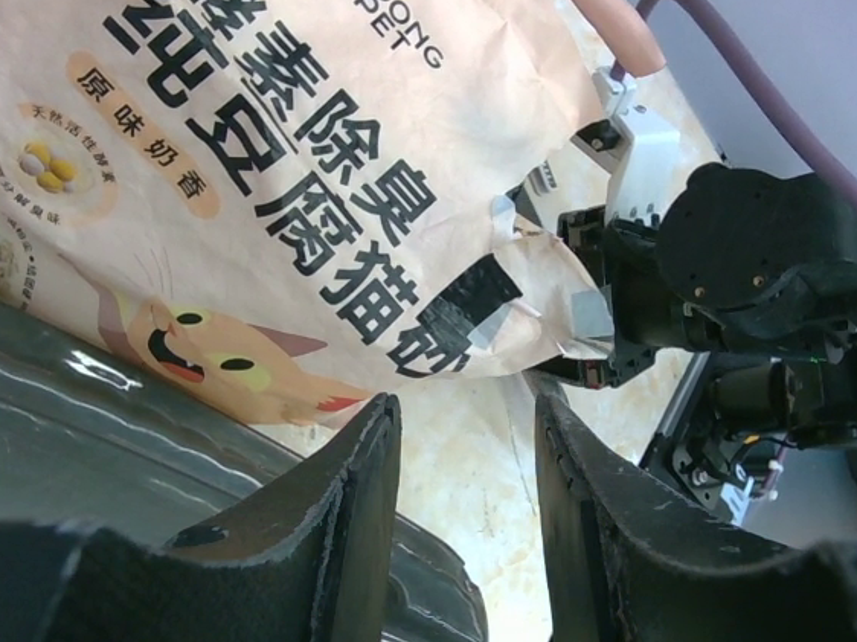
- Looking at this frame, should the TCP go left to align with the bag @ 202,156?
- yes
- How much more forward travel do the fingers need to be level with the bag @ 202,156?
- approx. 84 mm
